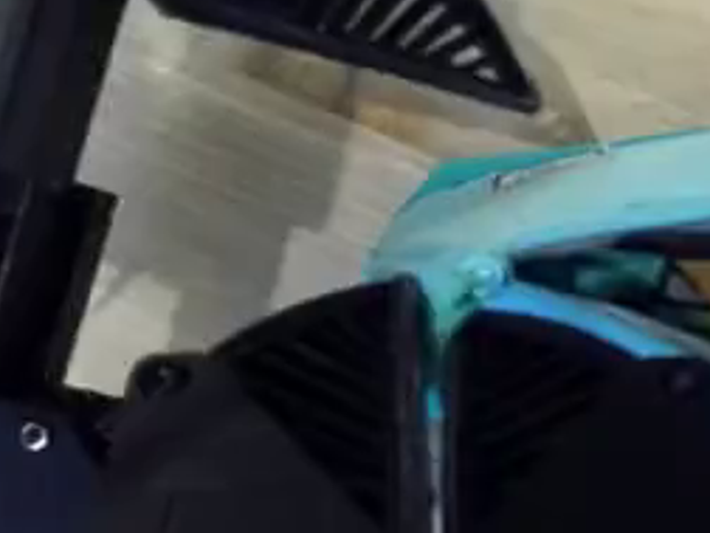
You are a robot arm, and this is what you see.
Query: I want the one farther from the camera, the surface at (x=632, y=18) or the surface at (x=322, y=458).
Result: surface at (x=632, y=18)
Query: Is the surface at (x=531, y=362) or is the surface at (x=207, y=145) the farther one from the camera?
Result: surface at (x=207, y=145)
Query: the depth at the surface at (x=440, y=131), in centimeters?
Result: 34.5
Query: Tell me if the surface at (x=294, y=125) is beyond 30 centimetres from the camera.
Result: yes
